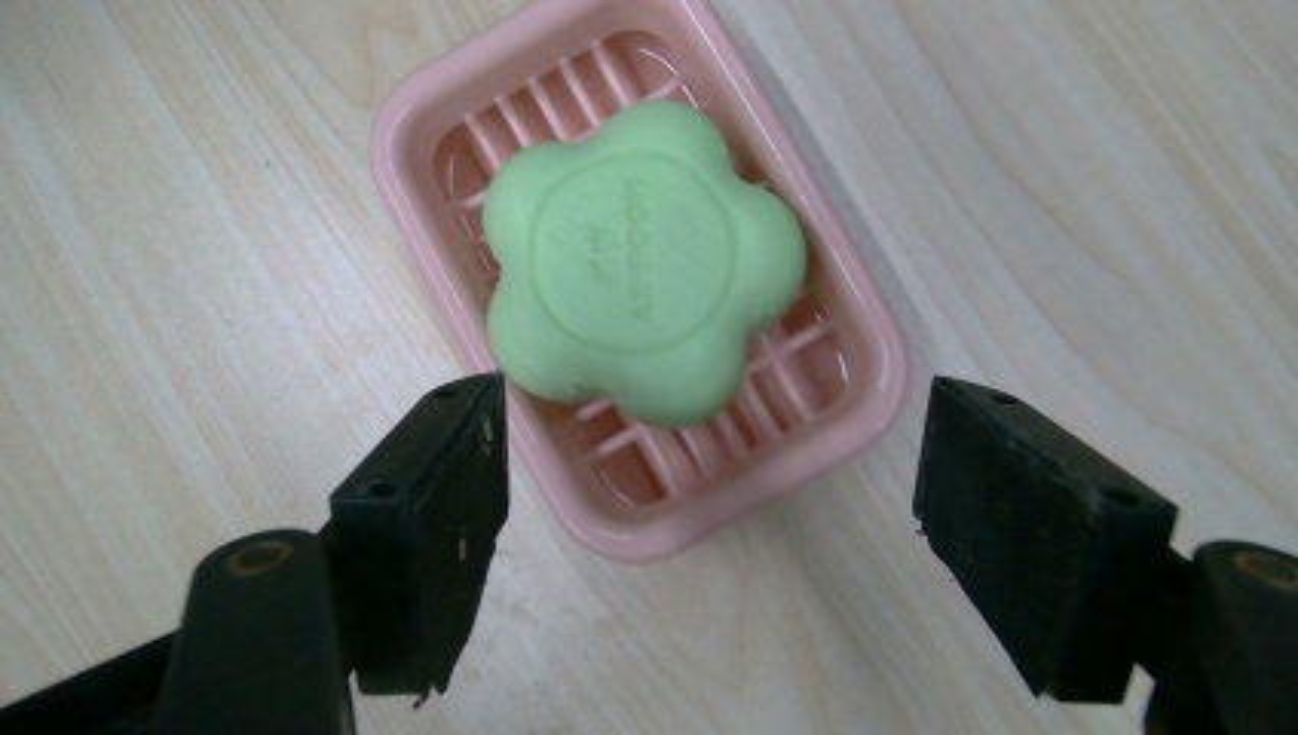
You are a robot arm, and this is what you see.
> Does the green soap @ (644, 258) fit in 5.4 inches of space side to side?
yes
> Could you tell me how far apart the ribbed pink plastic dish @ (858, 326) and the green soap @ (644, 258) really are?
Estimated: 1.9 inches.
